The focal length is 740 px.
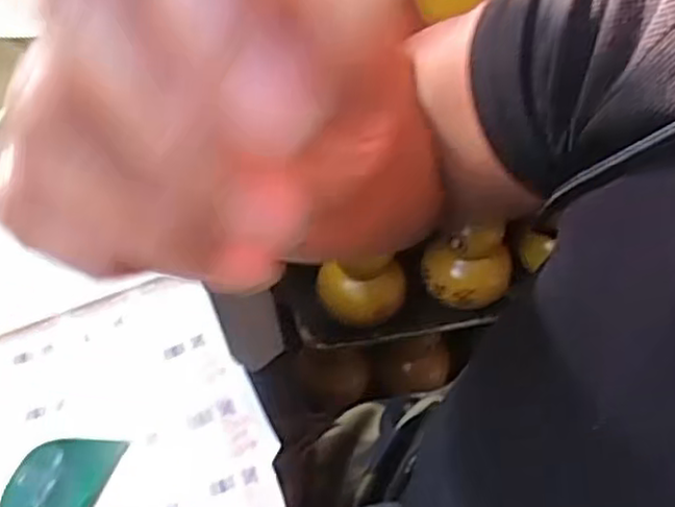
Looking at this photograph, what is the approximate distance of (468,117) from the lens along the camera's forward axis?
327 millimetres

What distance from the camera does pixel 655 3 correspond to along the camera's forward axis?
22.8cm

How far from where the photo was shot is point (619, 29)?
0.235 m

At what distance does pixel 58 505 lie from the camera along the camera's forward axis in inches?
16.46

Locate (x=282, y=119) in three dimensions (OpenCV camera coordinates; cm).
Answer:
(-0.8, -1.8, 10.5)

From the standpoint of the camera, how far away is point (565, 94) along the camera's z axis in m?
0.254

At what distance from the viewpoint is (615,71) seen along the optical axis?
0.772 ft

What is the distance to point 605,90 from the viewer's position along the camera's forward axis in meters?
0.238

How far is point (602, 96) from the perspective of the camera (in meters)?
0.240

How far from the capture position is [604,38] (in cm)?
23.9

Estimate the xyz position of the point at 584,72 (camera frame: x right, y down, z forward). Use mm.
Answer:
(76, -55, 246)
